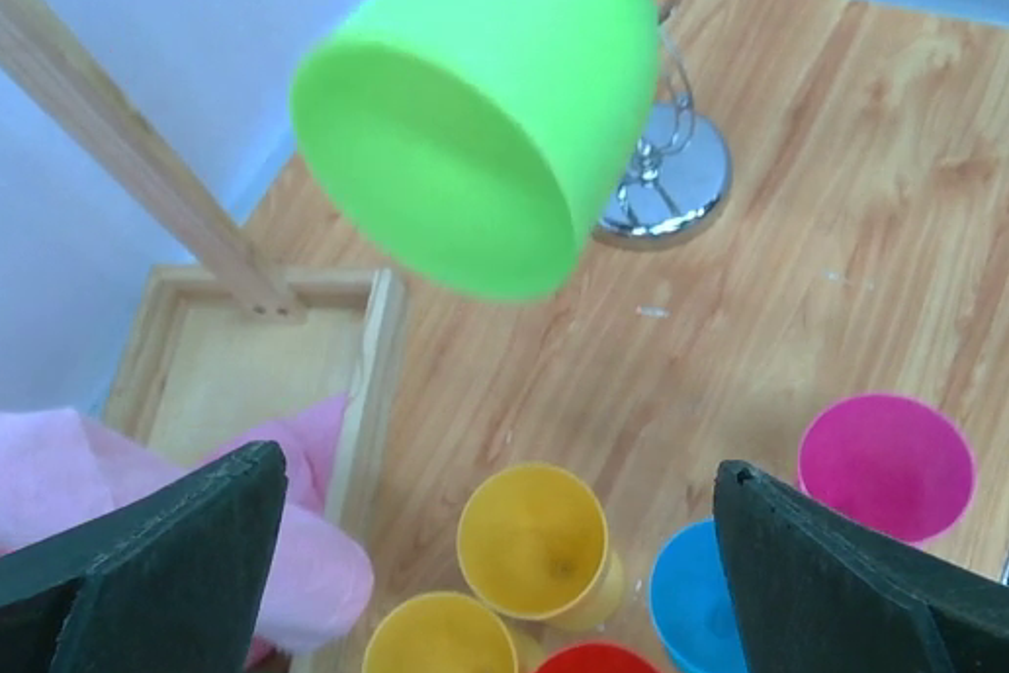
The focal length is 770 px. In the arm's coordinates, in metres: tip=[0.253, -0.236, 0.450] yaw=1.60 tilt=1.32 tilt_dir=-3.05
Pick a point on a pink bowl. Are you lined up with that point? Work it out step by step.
Pink bowl: at (886, 462)
Where the gripper would land, going straight down: (638, 659)
Gap right in the image ~ 0.157 m
Gap up in the image ~ 0.101 m
Image right, in the arm's axes = (cos(yaw), sin(yaw)) = (cos(1.60), sin(1.60)) = (-0.029, 1.000)
Image up, in the arm's axes = (-sin(yaw), cos(yaw)) = (-1.000, -0.029)
Move = gap right * image right + gap up * image up = 0.157 * (-0.029, 1.000) + 0.101 * (-1.000, -0.029) = (-0.106, 0.154) m
Goal = tip + move = (0.253, -0.236) + (-0.106, 0.154) = (0.147, -0.082) m
Distance to move = sqrt((-0.106)**2 + 0.154**2) = 0.187 m
Lined up (within 0.02 m)? 0.187 >= 0.02, so no
